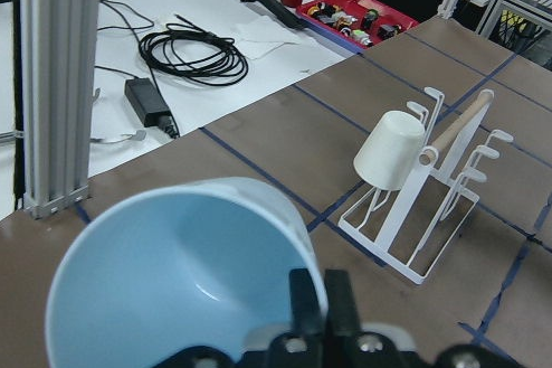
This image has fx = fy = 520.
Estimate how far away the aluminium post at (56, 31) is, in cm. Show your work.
Physical size ≈ 6.6 cm
Opposite edges: (21, 31), (96, 31)
Size in pixels = 96 - 21 = 75 px
Depth = focal length * physical size / size in pixels = 520 * 6.6 / 75 = 45.8 cm
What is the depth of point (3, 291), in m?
0.511
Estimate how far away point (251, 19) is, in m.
1.328
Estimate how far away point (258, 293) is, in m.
0.211
